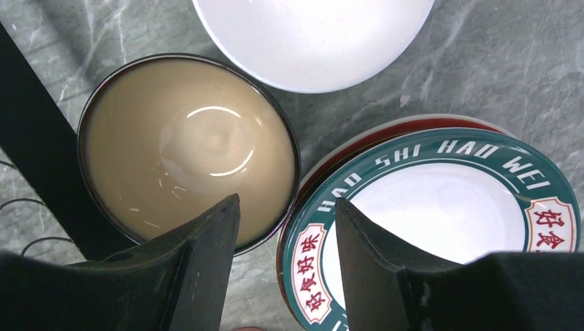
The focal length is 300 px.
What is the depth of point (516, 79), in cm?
21.6
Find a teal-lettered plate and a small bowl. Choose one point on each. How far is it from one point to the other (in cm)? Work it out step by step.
Teal-lettered plate: at (459, 187), depth ≈ 20.0 cm
Small bowl: at (187, 141), depth ≈ 22.3 cm
Offset across the image ≈ 19.4 cm
Depth offset = 22.3 - 20.0 = 2.3 cm
Straight-line distance = sqrt(offset across the image^2 + depth offset^2) = sqrt(19.4^2 + 2.3^2) = 19.5 cm
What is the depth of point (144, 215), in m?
0.190
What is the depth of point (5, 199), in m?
0.246
